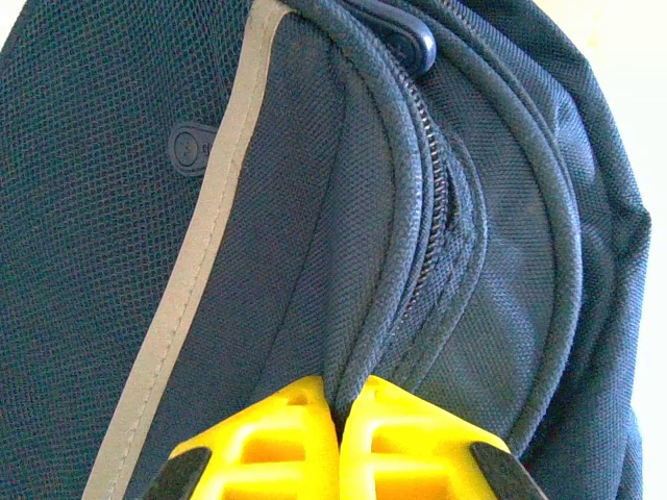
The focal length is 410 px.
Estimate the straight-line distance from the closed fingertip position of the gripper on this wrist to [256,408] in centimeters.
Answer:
2.4

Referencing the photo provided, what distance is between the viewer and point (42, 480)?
12.5cm

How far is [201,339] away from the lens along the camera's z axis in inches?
4.34

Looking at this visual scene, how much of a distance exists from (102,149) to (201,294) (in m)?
0.050

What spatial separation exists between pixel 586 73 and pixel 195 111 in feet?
0.357

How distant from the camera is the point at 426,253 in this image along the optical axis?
0.090 meters

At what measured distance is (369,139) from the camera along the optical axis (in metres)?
0.085

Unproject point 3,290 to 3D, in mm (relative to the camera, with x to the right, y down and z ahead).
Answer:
(-103, 13, 126)

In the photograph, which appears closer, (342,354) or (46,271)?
(342,354)

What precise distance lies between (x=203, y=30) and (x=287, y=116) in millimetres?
33

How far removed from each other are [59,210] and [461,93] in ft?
0.383

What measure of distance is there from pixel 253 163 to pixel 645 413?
0.196 m

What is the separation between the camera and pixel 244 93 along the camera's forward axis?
0.337ft

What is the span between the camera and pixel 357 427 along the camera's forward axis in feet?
0.226

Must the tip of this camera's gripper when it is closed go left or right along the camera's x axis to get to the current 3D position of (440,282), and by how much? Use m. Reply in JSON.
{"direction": "right", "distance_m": 0.023}

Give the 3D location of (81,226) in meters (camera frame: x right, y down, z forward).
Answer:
(-0.073, -0.007, 0.117)

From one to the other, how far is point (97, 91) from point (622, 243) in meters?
0.151

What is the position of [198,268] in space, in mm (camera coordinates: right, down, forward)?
(-36, 5, 110)

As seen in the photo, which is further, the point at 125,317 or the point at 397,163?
the point at 125,317

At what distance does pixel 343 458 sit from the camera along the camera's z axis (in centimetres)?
6.1

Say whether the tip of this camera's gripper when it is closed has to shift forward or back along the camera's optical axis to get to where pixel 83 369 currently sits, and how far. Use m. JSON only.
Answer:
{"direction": "forward", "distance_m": 0.027}

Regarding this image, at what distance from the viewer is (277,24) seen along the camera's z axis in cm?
9.6

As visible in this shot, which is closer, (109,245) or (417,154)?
(417,154)

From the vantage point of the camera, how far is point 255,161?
0.341 ft

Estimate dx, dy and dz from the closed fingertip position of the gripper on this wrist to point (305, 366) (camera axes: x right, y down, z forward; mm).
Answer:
(-8, -8, 3)
